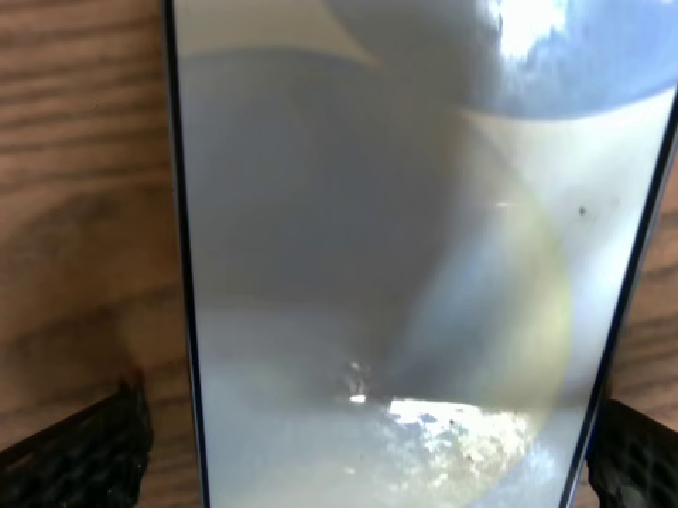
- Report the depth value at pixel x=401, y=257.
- 3.1in
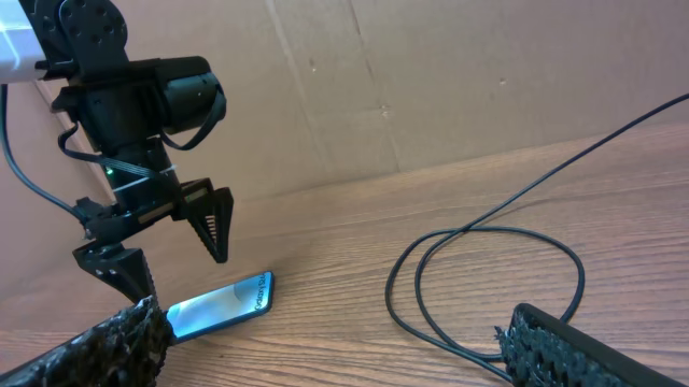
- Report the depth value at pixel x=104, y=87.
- 11.5in
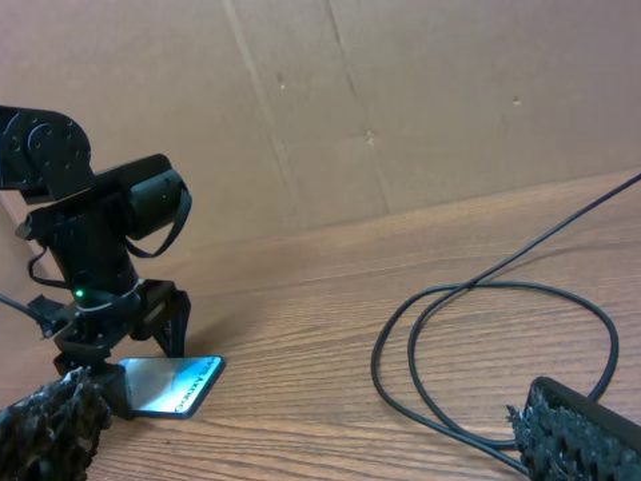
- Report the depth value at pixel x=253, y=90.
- 24.8in
